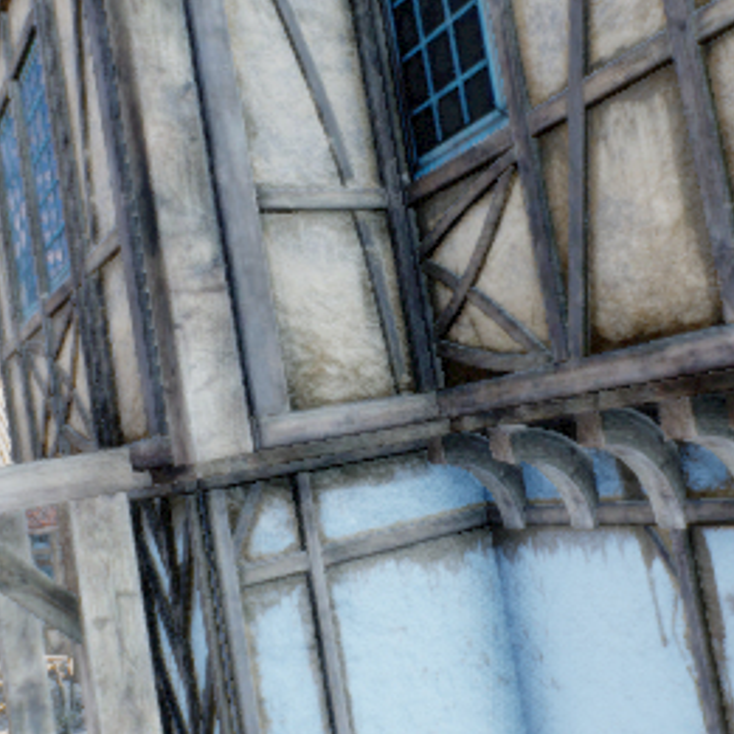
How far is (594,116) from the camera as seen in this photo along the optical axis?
3.09 meters

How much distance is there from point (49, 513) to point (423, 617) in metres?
13.9

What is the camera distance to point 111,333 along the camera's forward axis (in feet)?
14.2

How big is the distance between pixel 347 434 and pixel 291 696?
1310mm

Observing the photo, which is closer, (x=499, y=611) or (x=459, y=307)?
(x=459, y=307)

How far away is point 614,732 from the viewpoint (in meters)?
4.17

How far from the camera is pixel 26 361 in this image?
20.0 ft

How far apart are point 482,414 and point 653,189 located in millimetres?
1422

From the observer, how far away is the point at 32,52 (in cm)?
509

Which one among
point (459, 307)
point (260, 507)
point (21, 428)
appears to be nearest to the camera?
point (459, 307)

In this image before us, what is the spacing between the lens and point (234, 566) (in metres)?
4.08

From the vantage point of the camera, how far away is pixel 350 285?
395 centimetres

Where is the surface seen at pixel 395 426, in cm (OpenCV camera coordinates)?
(13, 26, 389)

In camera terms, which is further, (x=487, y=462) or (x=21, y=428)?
(x=21, y=428)

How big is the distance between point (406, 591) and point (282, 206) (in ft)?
6.63

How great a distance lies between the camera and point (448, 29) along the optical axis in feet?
12.3

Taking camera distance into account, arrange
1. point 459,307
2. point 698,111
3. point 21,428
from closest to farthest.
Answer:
point 698,111
point 459,307
point 21,428

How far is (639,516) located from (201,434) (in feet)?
6.20

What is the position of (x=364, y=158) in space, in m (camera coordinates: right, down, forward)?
(0.00, -0.94, 4.08)

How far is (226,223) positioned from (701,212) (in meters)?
1.85

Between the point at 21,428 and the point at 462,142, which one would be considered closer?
the point at 462,142

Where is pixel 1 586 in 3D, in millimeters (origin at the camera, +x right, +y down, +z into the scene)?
(-1504, 908, 3817)

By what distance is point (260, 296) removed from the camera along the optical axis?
369 cm
